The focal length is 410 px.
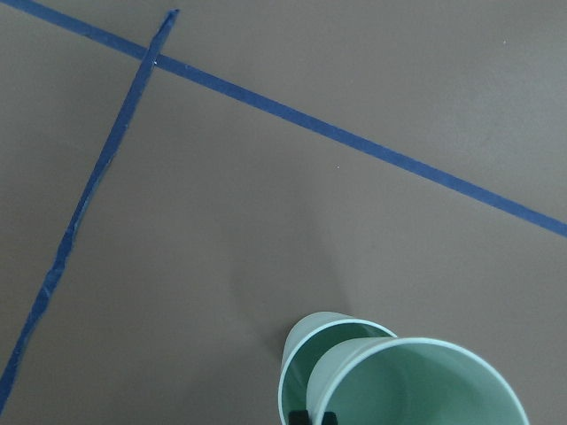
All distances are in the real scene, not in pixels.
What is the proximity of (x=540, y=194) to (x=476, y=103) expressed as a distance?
0.09 m

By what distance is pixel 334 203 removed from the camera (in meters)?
0.30

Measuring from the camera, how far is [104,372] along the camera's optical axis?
11.18 inches

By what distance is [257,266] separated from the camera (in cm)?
29.5

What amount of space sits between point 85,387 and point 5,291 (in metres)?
0.09

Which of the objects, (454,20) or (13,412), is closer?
(13,412)

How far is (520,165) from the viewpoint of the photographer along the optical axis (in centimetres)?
31.2

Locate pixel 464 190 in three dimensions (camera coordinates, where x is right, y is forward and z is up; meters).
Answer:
(0.135, 0.307, 0.018)

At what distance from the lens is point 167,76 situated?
296 millimetres

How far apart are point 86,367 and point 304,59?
26.8 cm

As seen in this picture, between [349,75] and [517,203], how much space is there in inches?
6.26

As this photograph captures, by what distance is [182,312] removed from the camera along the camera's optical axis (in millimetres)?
290

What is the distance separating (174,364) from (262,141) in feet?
0.56

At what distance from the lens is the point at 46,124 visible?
28.8 cm

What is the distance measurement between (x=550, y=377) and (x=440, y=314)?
0.321 feet

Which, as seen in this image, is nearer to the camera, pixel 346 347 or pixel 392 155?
pixel 346 347

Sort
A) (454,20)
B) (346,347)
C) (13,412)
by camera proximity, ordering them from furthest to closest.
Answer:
(454,20) > (13,412) > (346,347)

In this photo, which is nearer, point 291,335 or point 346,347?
point 346,347

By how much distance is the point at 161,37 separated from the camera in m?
0.30

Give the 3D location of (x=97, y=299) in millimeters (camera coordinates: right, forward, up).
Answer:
(-130, 286, -60)

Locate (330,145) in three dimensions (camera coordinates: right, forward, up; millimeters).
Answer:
(34, 302, 50)

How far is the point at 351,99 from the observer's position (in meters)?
0.30

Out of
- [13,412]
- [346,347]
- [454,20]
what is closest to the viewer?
[346,347]
